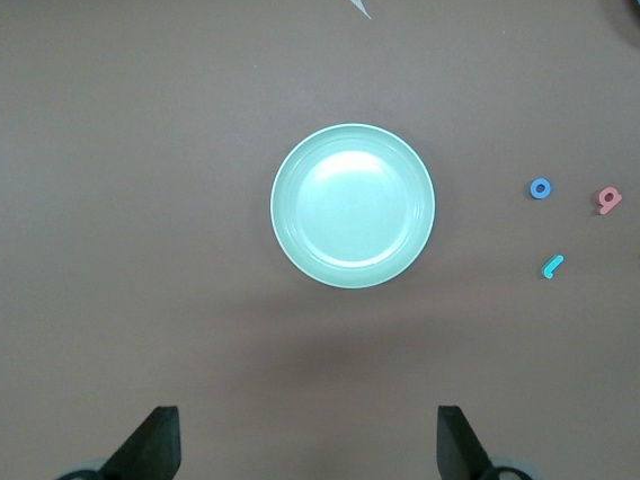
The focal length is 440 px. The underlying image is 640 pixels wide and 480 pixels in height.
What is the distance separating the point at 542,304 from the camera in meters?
0.554

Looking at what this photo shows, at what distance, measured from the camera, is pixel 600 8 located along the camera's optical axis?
1.668 feet

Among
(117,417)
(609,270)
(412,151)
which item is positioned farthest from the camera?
(117,417)

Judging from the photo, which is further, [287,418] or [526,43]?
[287,418]

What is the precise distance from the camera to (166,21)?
535mm

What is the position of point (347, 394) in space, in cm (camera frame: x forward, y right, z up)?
(58.0, 3.7, -20.8)

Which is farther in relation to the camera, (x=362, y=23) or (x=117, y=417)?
(x=117, y=417)

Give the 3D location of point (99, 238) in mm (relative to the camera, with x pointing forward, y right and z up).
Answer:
(572, -283, 2)

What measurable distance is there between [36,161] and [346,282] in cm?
42.0

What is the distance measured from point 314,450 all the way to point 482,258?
34.4 cm

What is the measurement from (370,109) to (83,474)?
495 mm

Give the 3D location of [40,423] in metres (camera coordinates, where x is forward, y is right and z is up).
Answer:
(0.607, -0.386, -0.253)

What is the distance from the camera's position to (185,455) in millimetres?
603

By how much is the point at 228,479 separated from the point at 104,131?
49.3 centimetres

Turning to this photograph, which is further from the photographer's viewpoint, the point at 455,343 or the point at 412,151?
the point at 455,343

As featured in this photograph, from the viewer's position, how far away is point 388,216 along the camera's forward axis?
0.544m

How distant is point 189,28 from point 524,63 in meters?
0.406

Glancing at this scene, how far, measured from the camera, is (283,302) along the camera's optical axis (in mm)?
570

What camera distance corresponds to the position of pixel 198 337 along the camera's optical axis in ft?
1.906

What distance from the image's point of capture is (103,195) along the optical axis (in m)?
0.565

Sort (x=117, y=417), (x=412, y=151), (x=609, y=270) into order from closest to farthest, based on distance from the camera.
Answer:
(x=412, y=151) < (x=609, y=270) < (x=117, y=417)

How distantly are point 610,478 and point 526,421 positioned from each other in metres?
0.147

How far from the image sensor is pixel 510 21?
0.515 m
